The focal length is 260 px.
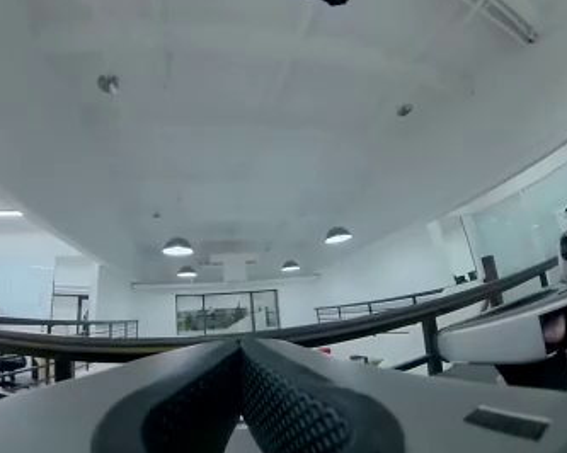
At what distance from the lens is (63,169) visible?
2.355 meters

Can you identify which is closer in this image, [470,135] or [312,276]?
[470,135]

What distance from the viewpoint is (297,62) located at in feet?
8.609

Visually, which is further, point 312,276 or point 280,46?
point 312,276

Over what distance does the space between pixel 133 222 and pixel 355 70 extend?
15.365 feet

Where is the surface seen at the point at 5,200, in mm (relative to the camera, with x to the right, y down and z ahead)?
(-2674, -218, 1648)

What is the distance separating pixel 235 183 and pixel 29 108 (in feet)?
10.949

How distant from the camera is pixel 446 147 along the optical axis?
13.777 feet

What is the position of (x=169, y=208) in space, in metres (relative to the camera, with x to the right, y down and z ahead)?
(-2.223, -0.338, 4.703)

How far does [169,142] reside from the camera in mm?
3320

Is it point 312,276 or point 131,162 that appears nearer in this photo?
point 131,162

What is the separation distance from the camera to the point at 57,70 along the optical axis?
5.955 ft

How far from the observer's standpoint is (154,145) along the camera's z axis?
3.291 meters

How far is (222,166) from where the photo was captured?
406.2cm

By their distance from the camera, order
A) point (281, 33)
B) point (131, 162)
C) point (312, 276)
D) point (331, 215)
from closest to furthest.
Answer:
point (281, 33), point (131, 162), point (331, 215), point (312, 276)

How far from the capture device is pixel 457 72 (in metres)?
2.975

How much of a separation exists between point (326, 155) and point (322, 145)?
11.36 inches

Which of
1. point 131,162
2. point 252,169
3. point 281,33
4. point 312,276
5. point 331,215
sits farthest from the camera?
point 312,276

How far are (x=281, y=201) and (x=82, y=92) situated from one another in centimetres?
404.4

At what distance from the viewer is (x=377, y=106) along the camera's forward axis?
345.4cm

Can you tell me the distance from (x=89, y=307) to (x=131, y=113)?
143.32 inches

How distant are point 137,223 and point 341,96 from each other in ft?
14.544

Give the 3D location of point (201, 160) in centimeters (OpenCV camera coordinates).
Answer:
(-128.0, -104.1, 384.1)
